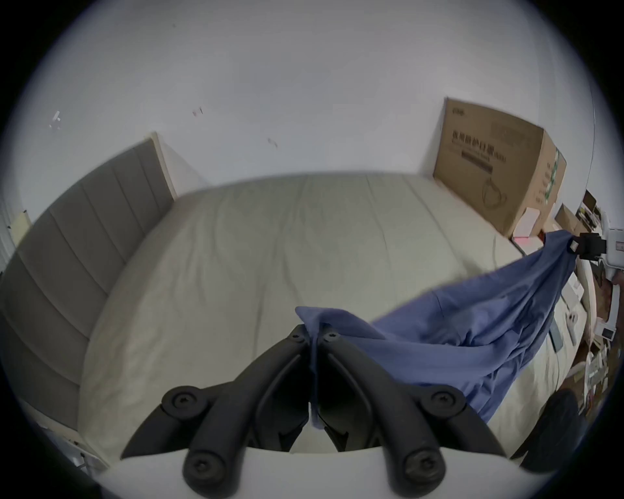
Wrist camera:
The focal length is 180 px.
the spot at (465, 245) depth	388 mm
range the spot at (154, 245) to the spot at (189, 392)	572 mm
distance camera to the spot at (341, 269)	352 mm
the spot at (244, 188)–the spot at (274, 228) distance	265 mm
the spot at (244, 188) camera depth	593 mm
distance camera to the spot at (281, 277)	342 mm
